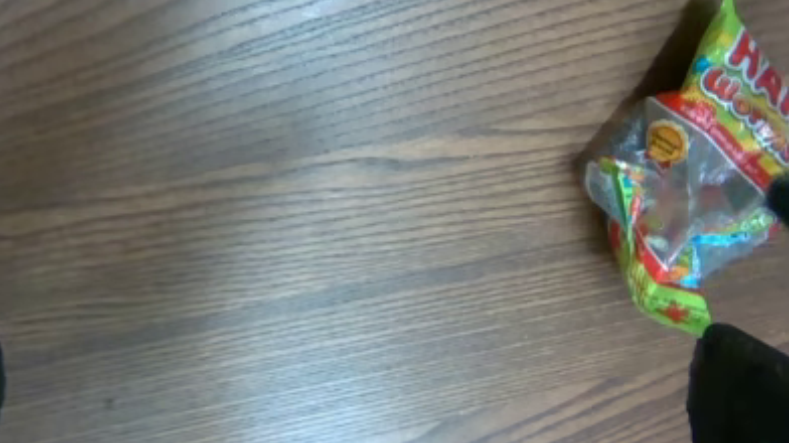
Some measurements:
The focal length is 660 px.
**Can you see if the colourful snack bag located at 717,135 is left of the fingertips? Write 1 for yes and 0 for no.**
0

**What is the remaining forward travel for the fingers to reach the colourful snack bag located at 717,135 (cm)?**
About 22.4 cm.

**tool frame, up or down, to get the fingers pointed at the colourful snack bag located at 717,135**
Down.

